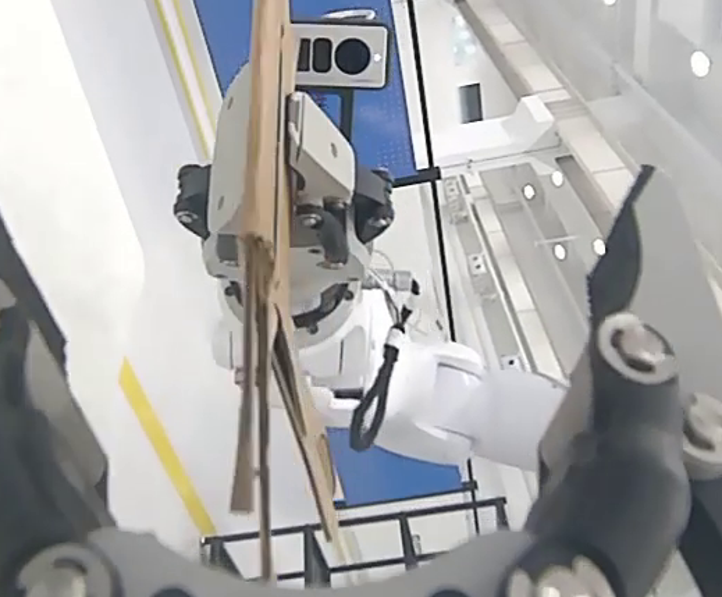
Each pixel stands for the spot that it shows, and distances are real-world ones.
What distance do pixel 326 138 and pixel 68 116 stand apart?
422 millimetres

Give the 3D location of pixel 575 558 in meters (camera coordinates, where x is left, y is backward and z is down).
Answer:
(-0.020, -0.068, 0.024)

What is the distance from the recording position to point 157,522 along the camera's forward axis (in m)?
2.22

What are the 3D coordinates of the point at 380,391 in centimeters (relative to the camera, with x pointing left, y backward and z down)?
(-1.0, -35.9, 4.6)

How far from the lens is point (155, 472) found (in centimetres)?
223.3

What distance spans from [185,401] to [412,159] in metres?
1.75

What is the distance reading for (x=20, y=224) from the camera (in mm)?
469

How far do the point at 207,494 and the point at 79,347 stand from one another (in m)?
2.29

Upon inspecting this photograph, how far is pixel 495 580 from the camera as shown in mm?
68

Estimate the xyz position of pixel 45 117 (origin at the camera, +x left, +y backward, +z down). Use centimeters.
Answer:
(26.0, -51.5, -14.5)

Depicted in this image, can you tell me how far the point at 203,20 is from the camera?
9.965 feet

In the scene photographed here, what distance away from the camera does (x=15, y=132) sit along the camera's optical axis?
1.528 ft

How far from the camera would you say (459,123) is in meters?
6.41

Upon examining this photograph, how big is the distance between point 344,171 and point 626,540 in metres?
0.19

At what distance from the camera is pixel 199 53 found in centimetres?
317.1

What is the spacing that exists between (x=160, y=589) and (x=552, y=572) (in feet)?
0.12

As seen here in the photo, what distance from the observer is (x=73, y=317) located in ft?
1.81

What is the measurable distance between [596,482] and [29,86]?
1.752 feet
